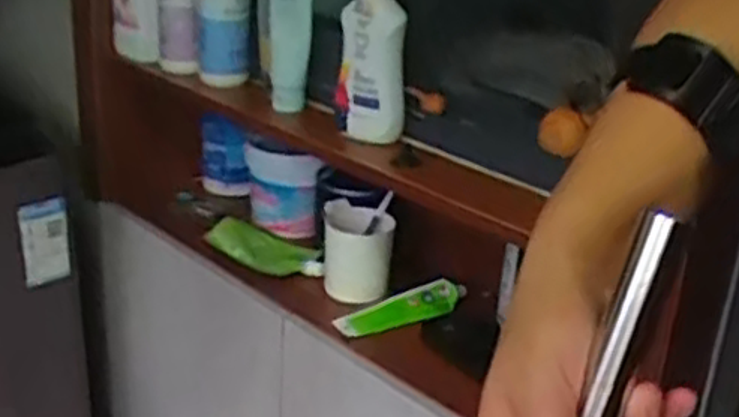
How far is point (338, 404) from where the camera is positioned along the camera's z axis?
37.29 inches

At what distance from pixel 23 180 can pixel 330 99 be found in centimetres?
37.2

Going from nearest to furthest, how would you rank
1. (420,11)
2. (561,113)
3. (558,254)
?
1. (558,254)
2. (561,113)
3. (420,11)

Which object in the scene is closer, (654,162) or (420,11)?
(654,162)

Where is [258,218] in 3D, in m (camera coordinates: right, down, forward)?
(-0.152, 0.013, 1.240)

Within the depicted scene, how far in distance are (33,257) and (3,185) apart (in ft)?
0.390

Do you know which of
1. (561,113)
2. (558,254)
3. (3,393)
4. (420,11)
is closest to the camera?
(558,254)

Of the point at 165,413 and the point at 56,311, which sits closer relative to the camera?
the point at 56,311

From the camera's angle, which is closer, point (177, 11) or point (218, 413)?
point (177, 11)

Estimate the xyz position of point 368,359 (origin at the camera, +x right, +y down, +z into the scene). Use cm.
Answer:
(-0.2, 16.4, 97.9)

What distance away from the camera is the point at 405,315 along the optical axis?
3.442 feet

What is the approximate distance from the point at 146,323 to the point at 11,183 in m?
0.312

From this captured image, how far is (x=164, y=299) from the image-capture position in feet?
4.044

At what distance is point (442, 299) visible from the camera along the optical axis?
3.546 feet

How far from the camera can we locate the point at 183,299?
4.042ft

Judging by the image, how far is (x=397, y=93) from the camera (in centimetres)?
99.8

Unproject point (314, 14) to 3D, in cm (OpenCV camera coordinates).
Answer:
(-6.5, -22.7, 105.5)

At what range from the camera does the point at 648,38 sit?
452 mm

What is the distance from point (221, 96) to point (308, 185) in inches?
6.38

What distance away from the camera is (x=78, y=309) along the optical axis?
4.024 ft

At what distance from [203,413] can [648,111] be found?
1.038 metres

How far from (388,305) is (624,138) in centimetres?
66.1

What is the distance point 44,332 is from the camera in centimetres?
124.2
